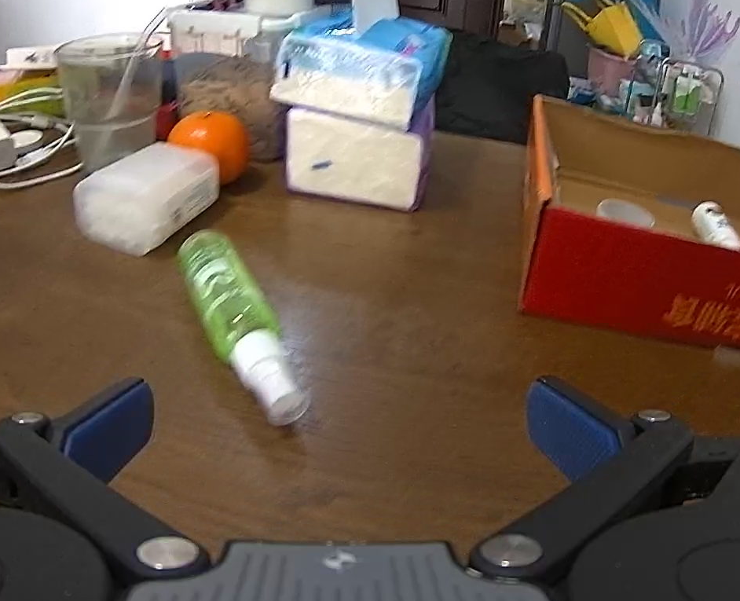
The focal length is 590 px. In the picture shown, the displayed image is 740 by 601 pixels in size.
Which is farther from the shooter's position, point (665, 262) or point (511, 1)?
point (511, 1)

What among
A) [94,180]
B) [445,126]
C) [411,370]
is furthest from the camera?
[445,126]

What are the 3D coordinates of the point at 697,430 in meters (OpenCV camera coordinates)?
(0.166, 0.070, 0.262)

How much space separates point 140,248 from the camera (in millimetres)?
341

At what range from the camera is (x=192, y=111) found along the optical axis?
0.462 m

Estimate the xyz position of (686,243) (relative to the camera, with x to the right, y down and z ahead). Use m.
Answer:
(0.169, -0.027, 0.280)

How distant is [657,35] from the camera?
2.026 m

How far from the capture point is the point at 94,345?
27.7 centimetres

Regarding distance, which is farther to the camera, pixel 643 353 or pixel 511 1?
pixel 511 1

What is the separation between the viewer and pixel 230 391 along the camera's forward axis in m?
0.264

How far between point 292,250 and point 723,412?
275 mm

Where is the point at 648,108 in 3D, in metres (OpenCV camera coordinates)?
(1.008, -0.659, 1.855)

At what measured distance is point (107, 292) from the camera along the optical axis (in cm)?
31.2

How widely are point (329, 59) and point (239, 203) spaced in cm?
12.2

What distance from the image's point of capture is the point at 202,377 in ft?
0.884

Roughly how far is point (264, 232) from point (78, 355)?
0.509 feet

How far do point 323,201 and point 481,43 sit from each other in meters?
1.398

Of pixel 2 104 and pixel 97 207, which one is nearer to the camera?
pixel 97 207

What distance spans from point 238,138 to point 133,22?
2649mm

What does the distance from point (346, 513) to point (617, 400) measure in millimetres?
151

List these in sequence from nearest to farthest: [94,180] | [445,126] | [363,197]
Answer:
[94,180] → [363,197] → [445,126]

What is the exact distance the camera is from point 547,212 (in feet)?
0.965

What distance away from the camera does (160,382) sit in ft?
0.863
